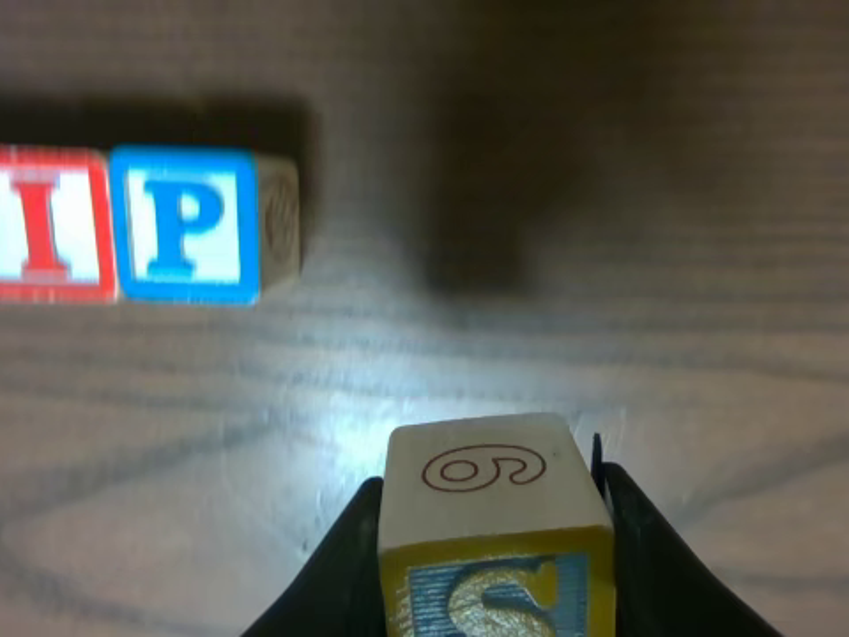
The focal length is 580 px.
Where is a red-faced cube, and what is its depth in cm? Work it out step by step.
Position in the image: (34, 188)
Opposite edges: (38, 149), (38, 301)
Span in pixels = 301 - 149 = 152 px
Actual span: about 3.1 cm
Depth = focal length * actual span / span in pixels = 580 * 3.1 / 152 = 11.8 cm
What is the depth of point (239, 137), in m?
0.142
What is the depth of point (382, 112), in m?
0.142
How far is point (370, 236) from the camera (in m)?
0.148
